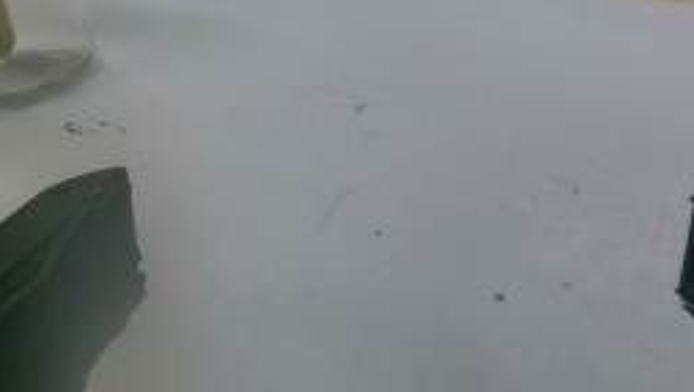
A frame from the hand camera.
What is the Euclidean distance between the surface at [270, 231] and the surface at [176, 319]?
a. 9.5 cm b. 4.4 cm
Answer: b.
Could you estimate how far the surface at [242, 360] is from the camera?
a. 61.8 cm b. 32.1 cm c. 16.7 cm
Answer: c.
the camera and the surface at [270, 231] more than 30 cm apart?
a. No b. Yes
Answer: a.
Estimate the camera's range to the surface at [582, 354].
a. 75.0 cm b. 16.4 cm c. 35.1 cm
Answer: b.
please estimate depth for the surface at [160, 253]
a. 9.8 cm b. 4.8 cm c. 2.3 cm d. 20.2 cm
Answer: d.
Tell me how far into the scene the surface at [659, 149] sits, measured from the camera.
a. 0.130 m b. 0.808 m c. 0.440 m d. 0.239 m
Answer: d.
